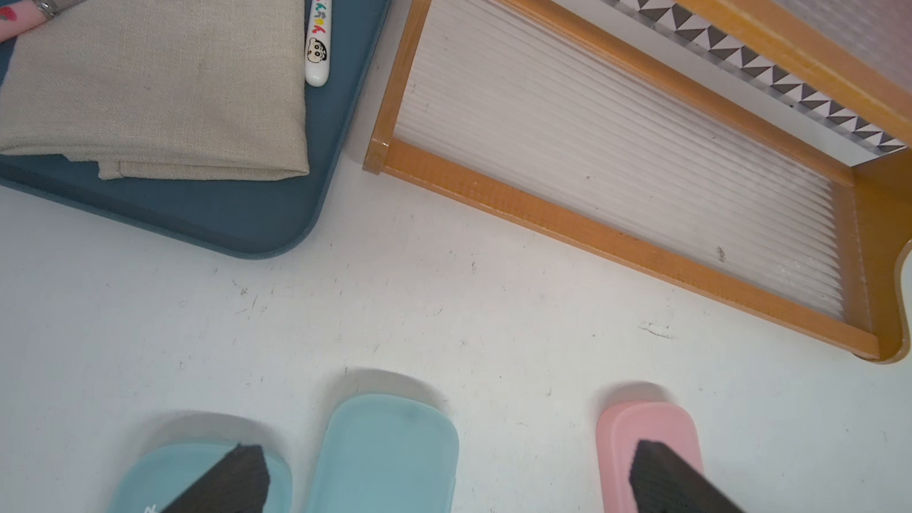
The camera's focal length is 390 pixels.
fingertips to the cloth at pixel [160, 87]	240 mm
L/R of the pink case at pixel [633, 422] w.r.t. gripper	right
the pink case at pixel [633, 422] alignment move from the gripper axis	147 mm to the right; 153 mm down
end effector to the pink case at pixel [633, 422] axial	133 mm
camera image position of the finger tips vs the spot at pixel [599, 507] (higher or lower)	higher
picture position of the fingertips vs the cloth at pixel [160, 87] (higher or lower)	lower
